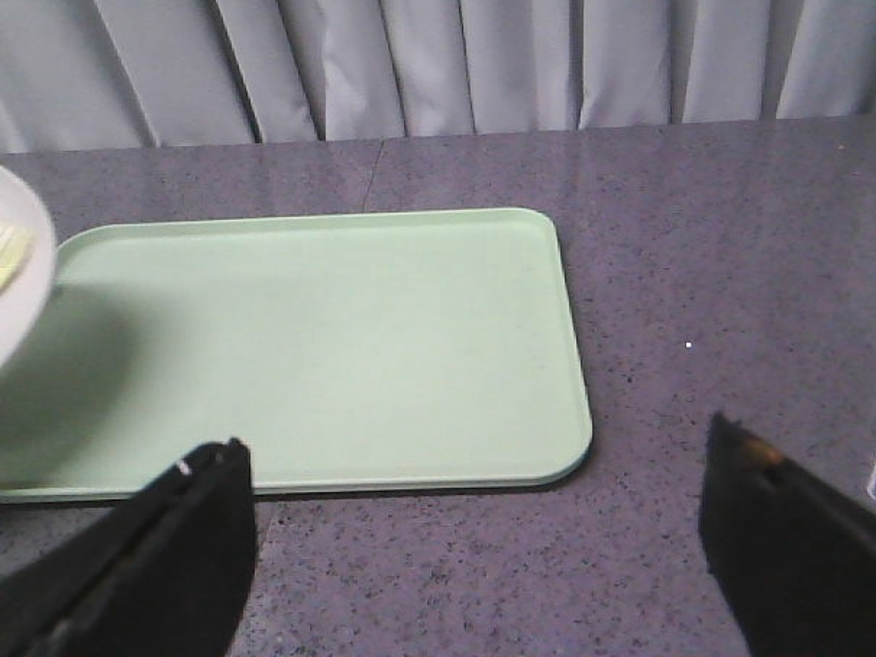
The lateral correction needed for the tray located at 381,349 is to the left.
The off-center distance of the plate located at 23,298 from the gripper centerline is 22.5cm to the left.
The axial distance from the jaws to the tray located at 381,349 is 30.1cm.
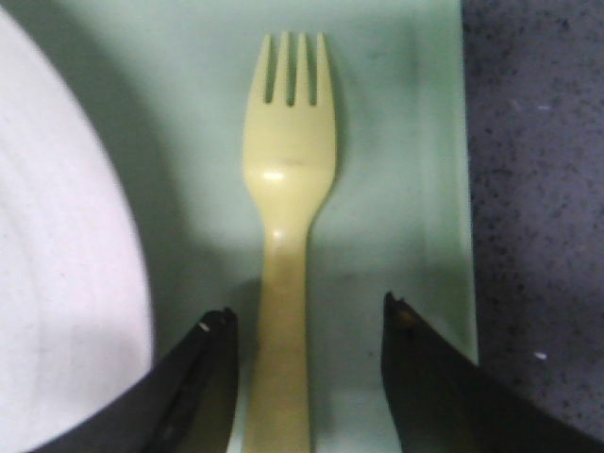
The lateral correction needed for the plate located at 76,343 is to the left.
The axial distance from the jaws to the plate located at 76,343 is 0.6cm.
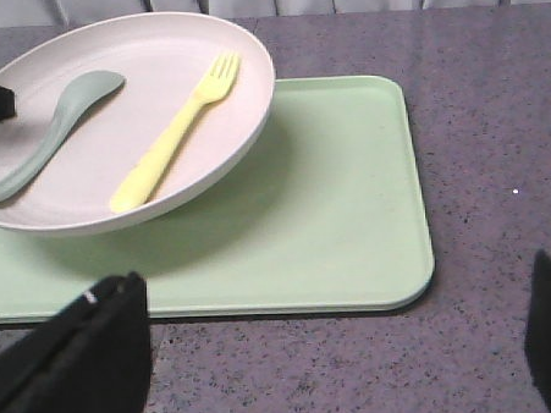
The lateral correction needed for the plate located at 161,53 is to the left.
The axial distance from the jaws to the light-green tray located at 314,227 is 26.5cm.
